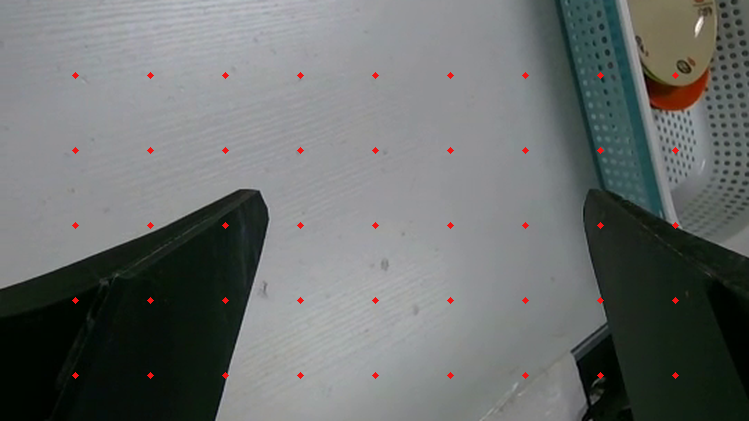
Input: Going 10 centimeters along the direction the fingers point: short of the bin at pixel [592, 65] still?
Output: Yep.
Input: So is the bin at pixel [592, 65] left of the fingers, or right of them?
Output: Right.
